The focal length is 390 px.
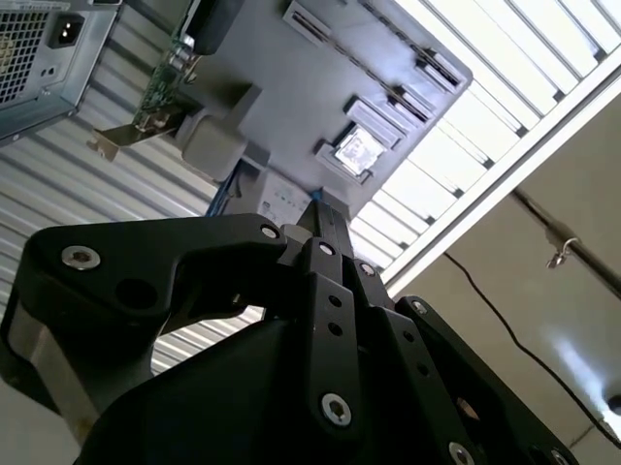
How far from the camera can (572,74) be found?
33.0 cm

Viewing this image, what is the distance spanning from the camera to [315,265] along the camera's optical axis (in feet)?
0.35

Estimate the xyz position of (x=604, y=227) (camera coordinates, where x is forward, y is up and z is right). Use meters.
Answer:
(1.319, 0.016, 1.023)

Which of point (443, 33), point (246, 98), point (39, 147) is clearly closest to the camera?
point (246, 98)

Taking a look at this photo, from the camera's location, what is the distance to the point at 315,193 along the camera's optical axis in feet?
1.23

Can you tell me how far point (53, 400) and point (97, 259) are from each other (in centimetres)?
2.6

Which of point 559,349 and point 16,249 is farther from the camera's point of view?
point 559,349

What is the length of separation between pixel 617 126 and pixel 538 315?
30.14 inches

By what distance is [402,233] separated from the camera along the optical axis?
412 millimetres

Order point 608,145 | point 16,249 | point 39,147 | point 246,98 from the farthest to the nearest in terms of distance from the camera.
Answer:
point 608,145
point 16,249
point 39,147
point 246,98

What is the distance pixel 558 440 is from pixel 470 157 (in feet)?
1.06

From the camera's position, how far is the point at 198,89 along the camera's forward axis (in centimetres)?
32.8

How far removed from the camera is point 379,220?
404mm

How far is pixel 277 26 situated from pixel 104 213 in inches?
10.14

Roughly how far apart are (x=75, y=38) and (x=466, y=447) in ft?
1.17

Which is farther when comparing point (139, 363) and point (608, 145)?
point (608, 145)

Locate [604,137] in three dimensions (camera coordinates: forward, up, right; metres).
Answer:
(1.152, 0.288, 0.896)

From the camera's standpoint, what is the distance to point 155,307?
0.223ft

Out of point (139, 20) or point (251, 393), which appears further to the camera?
point (139, 20)

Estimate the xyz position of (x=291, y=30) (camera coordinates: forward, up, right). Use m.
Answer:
(0.305, 0.161, -0.014)

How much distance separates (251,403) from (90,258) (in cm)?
3.9

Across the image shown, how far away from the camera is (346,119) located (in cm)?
34.2

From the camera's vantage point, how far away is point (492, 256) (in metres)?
1.39
